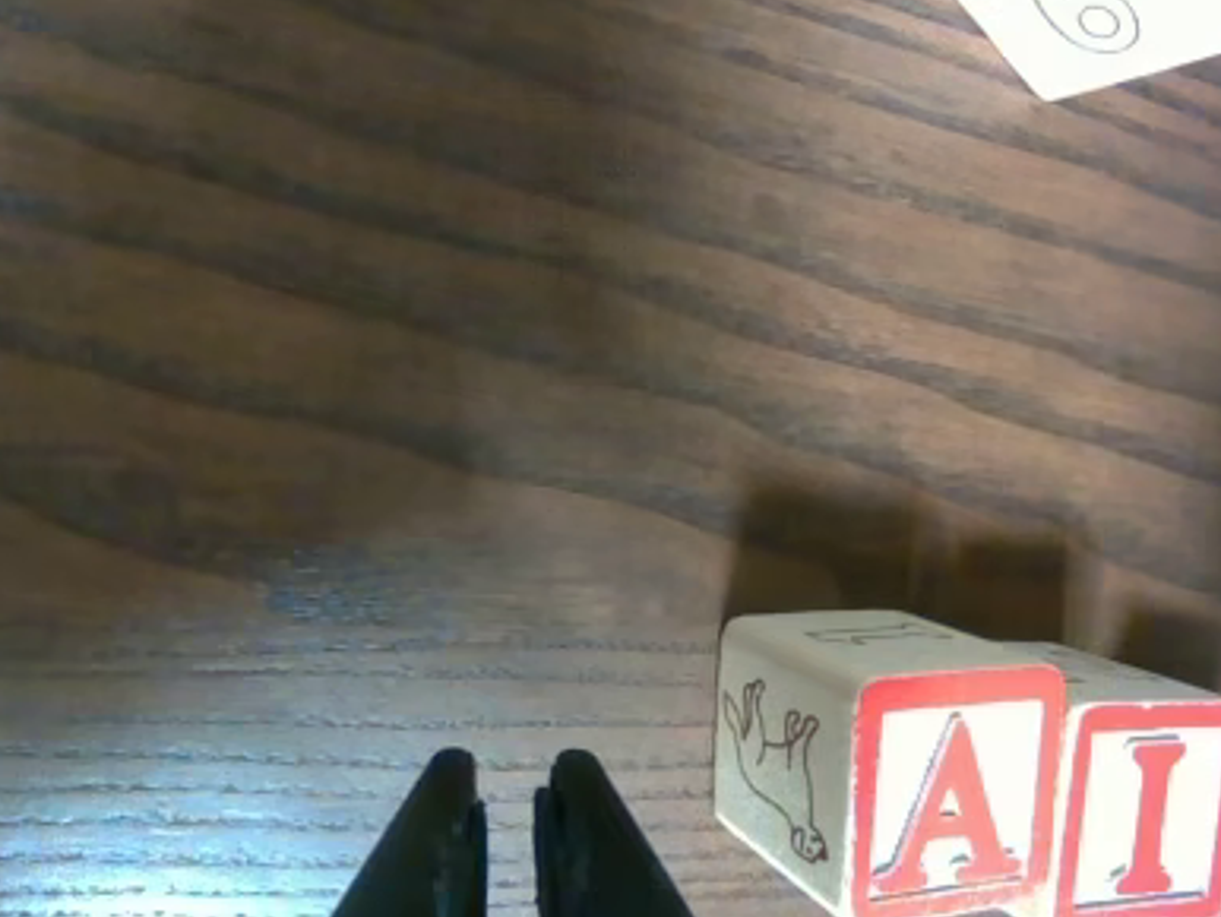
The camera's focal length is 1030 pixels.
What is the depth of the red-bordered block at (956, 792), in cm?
12.3
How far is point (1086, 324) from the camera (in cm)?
15.6
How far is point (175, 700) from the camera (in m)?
0.118
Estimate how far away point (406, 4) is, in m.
0.120
